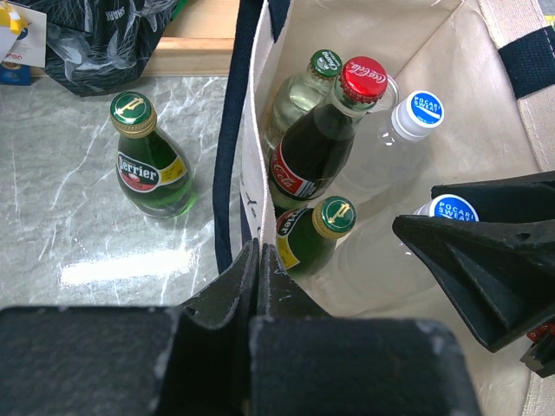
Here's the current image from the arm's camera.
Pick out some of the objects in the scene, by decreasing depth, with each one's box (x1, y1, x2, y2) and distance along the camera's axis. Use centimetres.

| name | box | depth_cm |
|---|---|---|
| wooden board | [143, 0, 239, 76] | 39.7 |
| black plastic bag | [17, 0, 178, 95] | 35.7 |
| white paper tag | [3, 3, 47, 68] | 34.4 |
| clear glass bottle | [262, 49, 343, 157] | 30.7 |
| green Perrier bottle | [110, 92, 196, 218] | 27.2 |
| beige canvas tote bag | [241, 0, 555, 416] | 26.7 |
| green Perrier bottle | [277, 197, 356, 276] | 26.2 |
| Coca-Cola glass bottle | [269, 56, 388, 210] | 24.9 |

